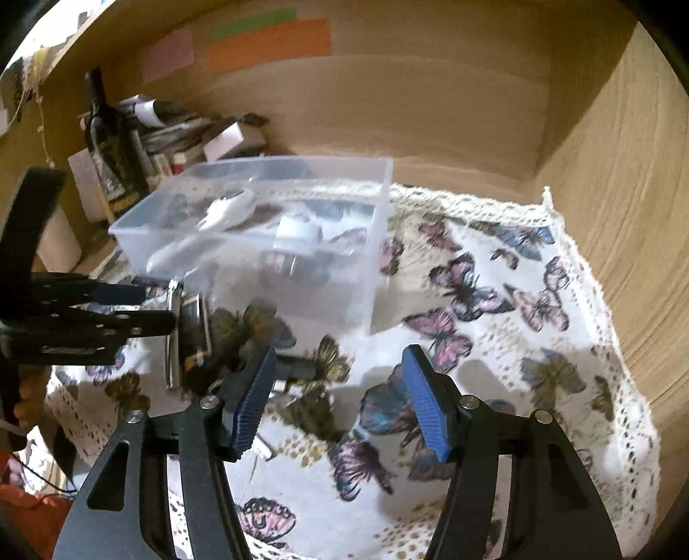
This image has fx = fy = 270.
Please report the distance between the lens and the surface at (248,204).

Depth: 28.4 centimetres.

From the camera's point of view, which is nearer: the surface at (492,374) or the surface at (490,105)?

Should be the surface at (492,374).

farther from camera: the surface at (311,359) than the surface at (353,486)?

yep

